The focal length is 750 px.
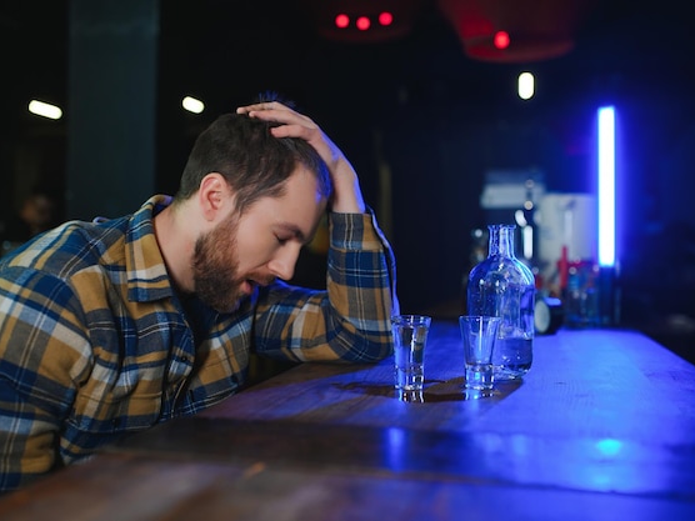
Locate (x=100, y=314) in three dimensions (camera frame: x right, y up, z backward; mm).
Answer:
(-410, -89, -1241)

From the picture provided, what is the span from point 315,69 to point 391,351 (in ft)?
8.75

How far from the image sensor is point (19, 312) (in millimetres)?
1154

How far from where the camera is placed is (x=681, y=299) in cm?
445

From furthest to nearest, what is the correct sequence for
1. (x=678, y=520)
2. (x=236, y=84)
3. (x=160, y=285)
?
(x=236, y=84)
(x=160, y=285)
(x=678, y=520)

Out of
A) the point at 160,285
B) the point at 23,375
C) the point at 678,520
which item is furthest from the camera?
the point at 160,285

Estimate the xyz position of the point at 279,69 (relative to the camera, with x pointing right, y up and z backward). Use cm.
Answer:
(-34, 95, -375)

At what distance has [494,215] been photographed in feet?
14.8

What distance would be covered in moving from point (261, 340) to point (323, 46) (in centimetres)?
269

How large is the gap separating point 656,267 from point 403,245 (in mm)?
1476

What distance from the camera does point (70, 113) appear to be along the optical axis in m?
2.83

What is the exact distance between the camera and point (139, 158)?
2.75 metres

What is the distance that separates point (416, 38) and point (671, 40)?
1.38m

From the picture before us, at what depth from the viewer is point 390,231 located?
4.55m

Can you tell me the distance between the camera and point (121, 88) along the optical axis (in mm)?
2782

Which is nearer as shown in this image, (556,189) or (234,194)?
(234,194)

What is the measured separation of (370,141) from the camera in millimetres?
4571

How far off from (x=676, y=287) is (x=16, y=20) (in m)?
4.40

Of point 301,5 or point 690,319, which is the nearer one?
point 301,5

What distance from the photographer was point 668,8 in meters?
4.03

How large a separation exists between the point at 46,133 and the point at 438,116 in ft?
9.03

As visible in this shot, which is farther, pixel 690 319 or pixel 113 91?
pixel 690 319

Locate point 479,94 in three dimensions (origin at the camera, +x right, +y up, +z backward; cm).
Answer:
(77, 97, -440)
